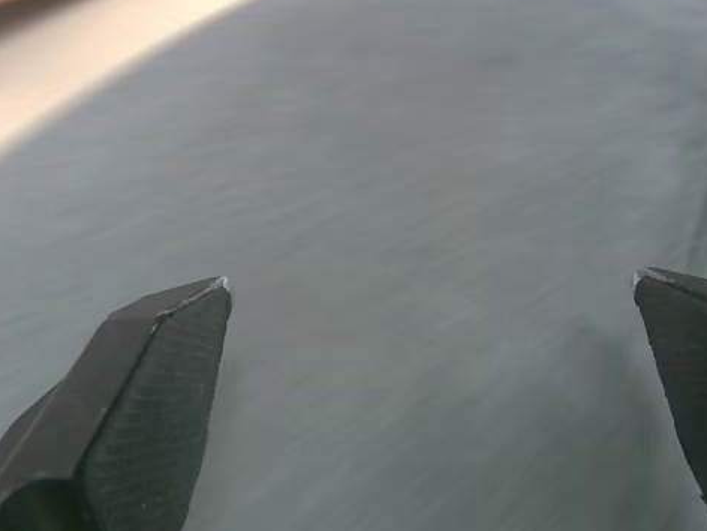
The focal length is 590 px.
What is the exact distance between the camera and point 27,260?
0.15 meters

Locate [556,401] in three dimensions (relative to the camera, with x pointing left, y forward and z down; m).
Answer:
(-0.035, 0.102, 0.024)

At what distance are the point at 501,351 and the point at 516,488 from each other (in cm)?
2.6

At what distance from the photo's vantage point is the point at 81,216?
0.16m

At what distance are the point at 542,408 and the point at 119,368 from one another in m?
0.07

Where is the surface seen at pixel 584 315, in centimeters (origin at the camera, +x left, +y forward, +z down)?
(-4.5, 11.3, 1.0)

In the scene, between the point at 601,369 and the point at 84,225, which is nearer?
the point at 601,369

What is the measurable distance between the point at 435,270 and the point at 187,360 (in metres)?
0.06

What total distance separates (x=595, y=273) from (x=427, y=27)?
0.411 ft

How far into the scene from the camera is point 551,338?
0.11 metres

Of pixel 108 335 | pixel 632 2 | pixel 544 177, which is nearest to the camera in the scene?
pixel 108 335

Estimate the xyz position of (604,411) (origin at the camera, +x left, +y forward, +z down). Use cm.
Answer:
(-4.2, 9.8, 2.5)

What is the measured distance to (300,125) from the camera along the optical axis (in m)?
0.18

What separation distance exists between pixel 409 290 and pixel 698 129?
3.71 inches

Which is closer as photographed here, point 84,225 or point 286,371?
point 286,371

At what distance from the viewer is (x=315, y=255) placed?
0.14 m

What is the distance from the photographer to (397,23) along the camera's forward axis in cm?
21.2

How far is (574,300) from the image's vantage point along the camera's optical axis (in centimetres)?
11.6

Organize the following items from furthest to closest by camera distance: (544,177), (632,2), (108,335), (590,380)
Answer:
(632,2), (544,177), (590,380), (108,335)

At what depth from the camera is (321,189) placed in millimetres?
154

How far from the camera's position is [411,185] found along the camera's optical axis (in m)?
0.15

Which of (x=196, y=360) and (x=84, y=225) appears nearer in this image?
(x=196, y=360)

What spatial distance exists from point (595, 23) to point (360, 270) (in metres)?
0.13
